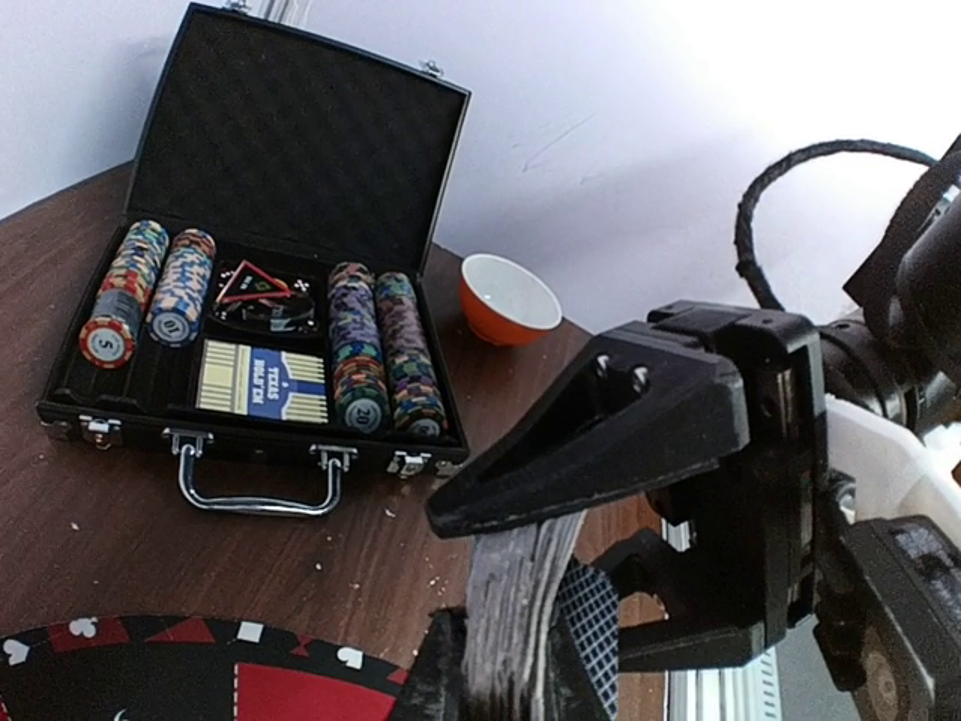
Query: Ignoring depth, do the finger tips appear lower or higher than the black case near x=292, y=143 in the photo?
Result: lower
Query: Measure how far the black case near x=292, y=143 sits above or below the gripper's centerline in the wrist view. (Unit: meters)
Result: up 0.109 m
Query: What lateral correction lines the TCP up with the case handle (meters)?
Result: left 0.185 m
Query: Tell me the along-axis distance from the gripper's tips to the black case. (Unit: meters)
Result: 0.389 m
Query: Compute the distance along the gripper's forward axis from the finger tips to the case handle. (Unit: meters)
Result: 0.153 m
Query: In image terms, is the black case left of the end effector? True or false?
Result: true
